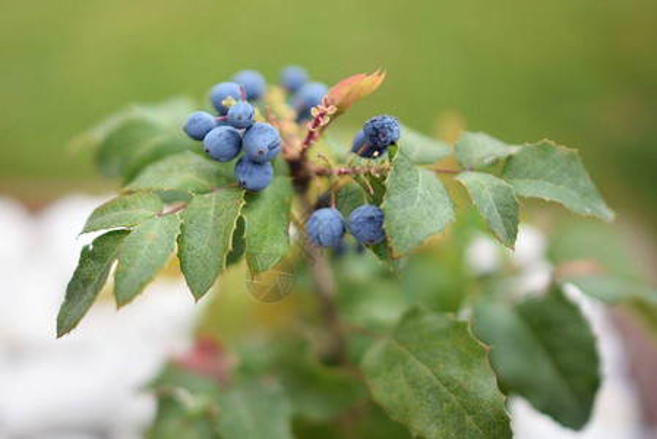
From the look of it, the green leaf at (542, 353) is 311 millimetres from the camera.
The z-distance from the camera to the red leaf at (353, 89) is 237 millimetres.
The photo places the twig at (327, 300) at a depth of 307 millimetres.
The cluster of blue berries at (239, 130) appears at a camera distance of 244 millimetres.
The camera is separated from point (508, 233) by 228 millimetres.
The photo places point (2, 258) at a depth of 440 millimetres.
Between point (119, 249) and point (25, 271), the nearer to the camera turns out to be point (119, 249).
